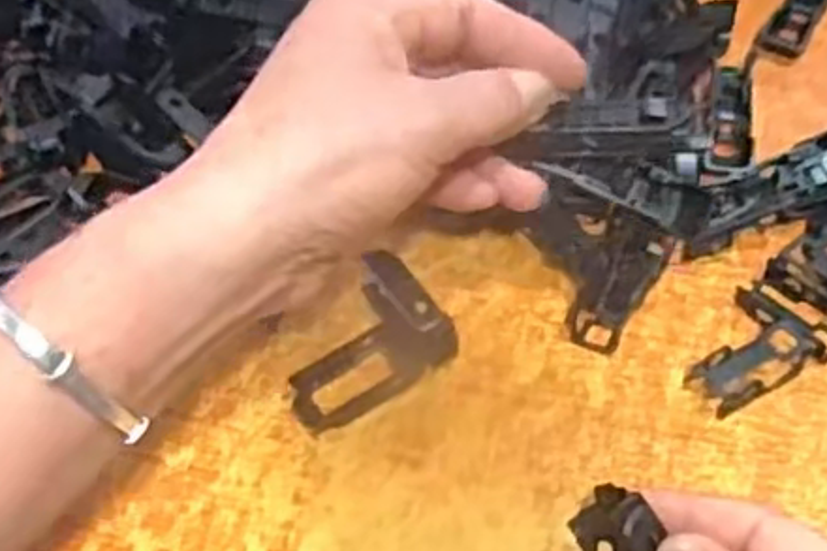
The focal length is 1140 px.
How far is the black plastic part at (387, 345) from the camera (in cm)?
40.1
